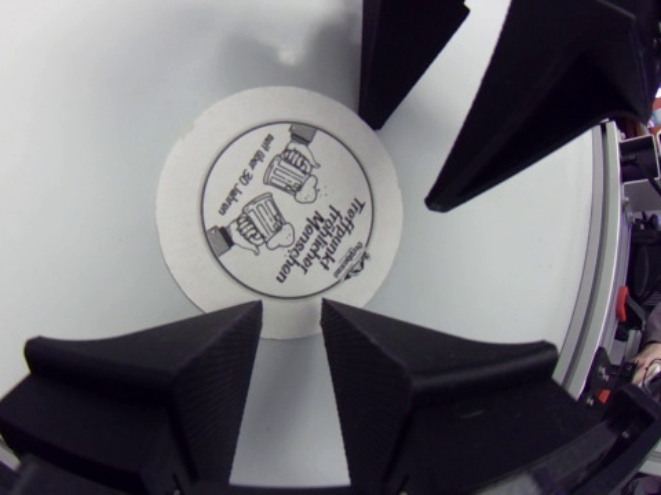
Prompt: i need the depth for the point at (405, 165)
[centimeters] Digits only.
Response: 14.2

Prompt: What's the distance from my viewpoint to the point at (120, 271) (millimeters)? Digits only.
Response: 95

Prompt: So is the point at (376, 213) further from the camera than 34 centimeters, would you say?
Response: no

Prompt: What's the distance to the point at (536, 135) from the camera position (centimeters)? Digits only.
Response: 6.8

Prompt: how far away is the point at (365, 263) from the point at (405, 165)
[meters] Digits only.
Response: 0.051

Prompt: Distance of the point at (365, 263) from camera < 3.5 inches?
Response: no

